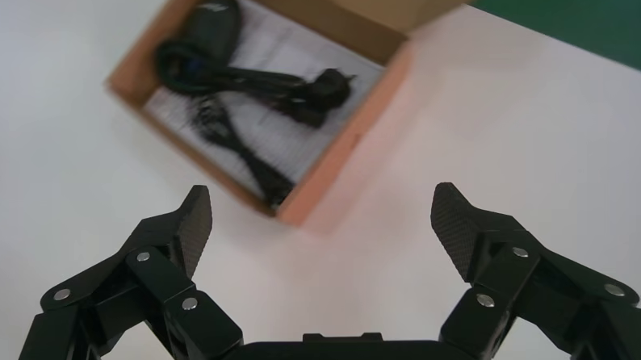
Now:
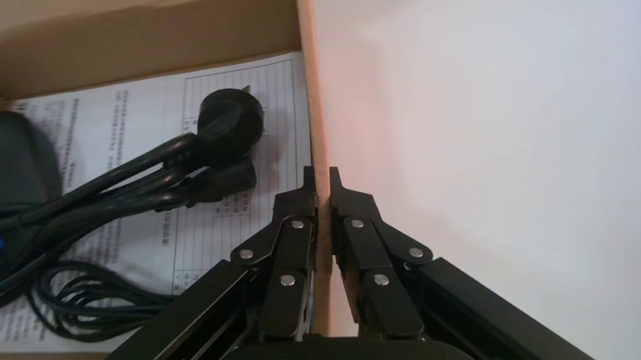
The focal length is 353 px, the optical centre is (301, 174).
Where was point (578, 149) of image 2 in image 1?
[534, 161]
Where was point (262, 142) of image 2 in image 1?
[333, 108]
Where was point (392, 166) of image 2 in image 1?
[411, 143]
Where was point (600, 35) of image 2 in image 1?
[576, 89]
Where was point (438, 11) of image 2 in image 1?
[473, 48]
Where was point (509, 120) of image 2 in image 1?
[495, 132]
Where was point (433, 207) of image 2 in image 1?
[429, 175]
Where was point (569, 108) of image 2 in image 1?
[538, 133]
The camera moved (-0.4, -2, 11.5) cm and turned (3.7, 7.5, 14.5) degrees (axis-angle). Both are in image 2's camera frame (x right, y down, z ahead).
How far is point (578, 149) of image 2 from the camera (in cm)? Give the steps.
Match in image 1: (534, 161)
Lens distortion: small
Corrected for the turn = (534, 161) rotated by (-3.7, -7.5, -14.5) degrees = (465, 136)
Parallax in x = 465 − 578 = -113 px
Pixels from centre = 465 − 301 = 164 px
Depth = (focal length × move right − pixels from centre × move ahead) ÷ parallax = (353 × (-0.4) − 164 × 11.5) ÷ (-113) = (-141.2 − 1886) ÷ (-113) = -2027.2 ÷ (-113) = 17.9 cm
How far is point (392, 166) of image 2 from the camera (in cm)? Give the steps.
Match in image 1: (411, 143)
Lens distortion: small
Corrected for the turn = (411, 143) rotated by (-3.7, -7.5, -14.5) degrees = (354, 146)
Parallax in x = 354 − 392 = -38 px
Pixels from centre = 354 − 301 = 53 px
Depth = (focal length × move right − pixels from centre × move ahead) ÷ parallax = (353 × (-0.4) − 53 × 11.5) ÷ (-38) = (-141.2 − 609.5) ÷ (-38) = -750.7 ÷ (-38) = 19.8 cm
